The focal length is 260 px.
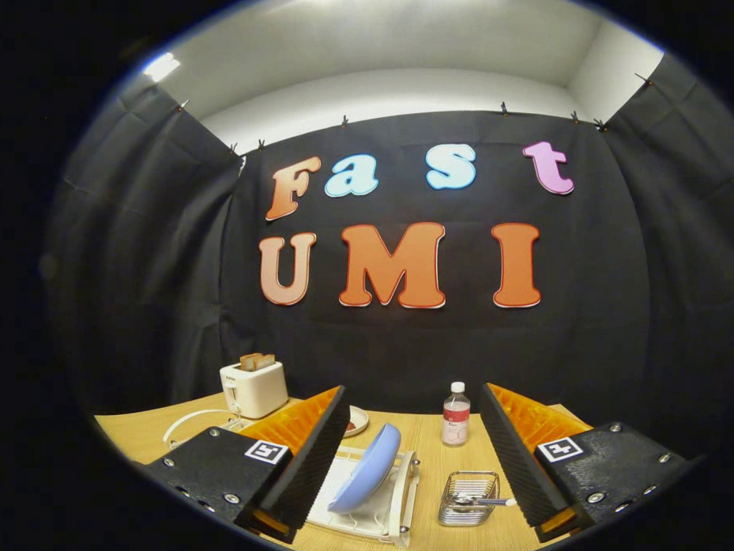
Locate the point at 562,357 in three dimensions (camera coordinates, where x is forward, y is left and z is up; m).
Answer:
(0.577, -0.574, -0.288)

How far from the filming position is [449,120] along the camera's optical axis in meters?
0.841

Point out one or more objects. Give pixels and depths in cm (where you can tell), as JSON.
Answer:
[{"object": "white plastic dish rack", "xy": [375, 505]}, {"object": "light wooden tabletop", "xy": [430, 446], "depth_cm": 44.5}, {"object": "small clear bottle", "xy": [456, 415]}, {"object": "pale blue round plate", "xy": [369, 469]}, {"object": "small wire-mesh basket", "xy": [468, 499]}, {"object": "white toaster", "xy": [254, 388], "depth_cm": 56.8}]

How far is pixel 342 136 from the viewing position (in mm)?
993

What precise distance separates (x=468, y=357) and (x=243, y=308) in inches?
35.22

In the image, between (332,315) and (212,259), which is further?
(212,259)

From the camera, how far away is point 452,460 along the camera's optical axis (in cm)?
37.6

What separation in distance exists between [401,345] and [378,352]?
7.8cm

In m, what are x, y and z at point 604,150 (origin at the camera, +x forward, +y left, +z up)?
(0.587, -0.929, 0.623)

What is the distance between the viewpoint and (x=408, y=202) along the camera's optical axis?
0.828m

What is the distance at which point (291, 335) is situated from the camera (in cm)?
90.0

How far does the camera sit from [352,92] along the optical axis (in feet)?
3.810

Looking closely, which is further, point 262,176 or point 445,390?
point 262,176

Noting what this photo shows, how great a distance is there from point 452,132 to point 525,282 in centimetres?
70.8

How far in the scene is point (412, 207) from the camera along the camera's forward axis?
0.821 meters

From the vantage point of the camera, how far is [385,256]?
0.821 metres

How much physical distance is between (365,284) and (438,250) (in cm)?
26.2
